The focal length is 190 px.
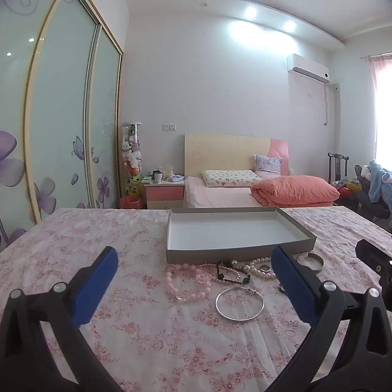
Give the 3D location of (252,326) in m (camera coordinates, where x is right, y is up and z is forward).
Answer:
(0.074, -0.169, 0.188)

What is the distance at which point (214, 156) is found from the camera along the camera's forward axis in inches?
90.58

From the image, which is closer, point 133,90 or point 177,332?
point 177,332

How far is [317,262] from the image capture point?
303 mm

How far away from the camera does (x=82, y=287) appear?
62 millimetres

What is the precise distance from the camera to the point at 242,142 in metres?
2.300

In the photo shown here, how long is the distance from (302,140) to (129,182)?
257.1 centimetres

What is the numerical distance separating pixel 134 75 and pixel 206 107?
1.054m

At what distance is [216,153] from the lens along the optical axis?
2.296 metres

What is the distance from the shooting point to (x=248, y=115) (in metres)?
2.263

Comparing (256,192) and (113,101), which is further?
(113,101)

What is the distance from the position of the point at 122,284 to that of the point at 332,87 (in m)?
3.830

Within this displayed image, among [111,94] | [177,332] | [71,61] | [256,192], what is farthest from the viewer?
[111,94]

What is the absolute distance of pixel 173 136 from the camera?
88.75 inches

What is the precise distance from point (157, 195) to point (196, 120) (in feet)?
3.481

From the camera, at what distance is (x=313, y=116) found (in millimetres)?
2339

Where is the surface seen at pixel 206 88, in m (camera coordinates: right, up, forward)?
(0.132, 1.390, 2.108)
